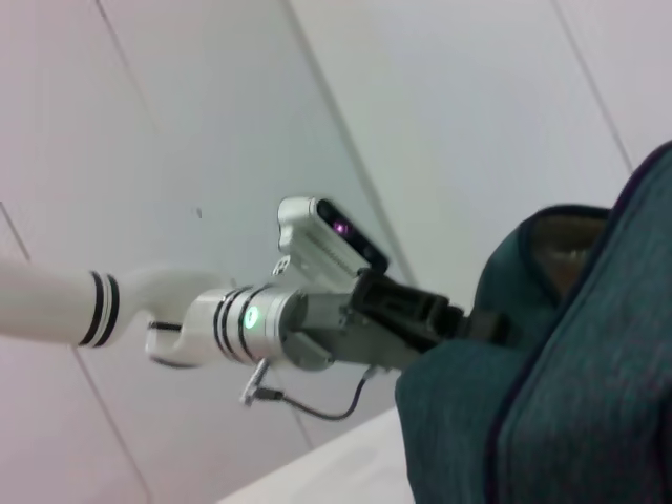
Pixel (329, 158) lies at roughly 1.423m from the camera.
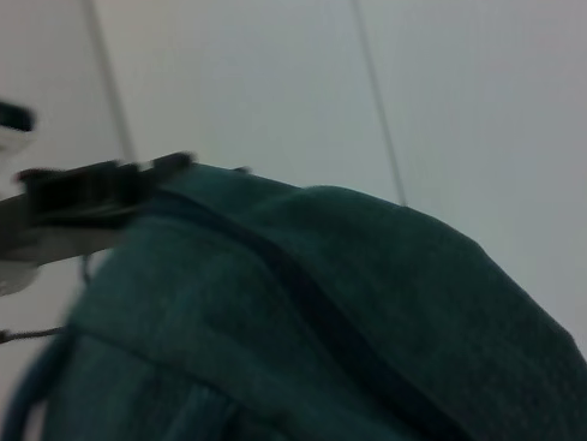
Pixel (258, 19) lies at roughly 0.802m from the camera.
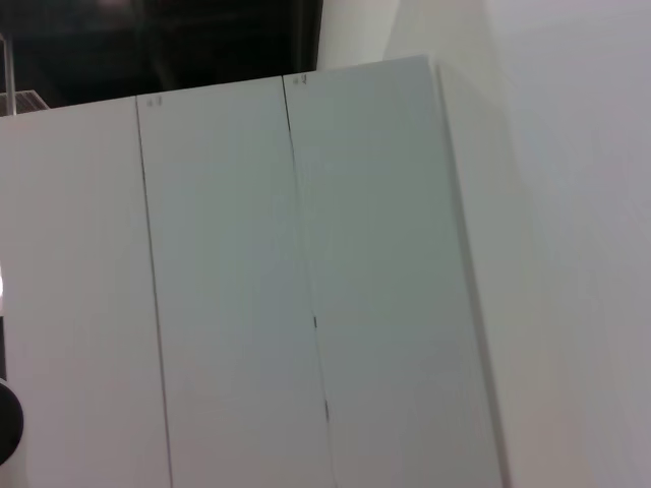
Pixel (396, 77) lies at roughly 1.536m from the camera.
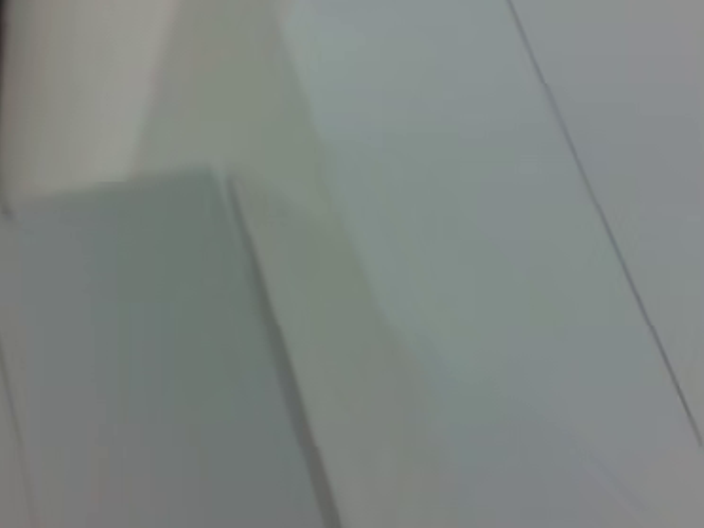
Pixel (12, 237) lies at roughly 1.642m from the camera.
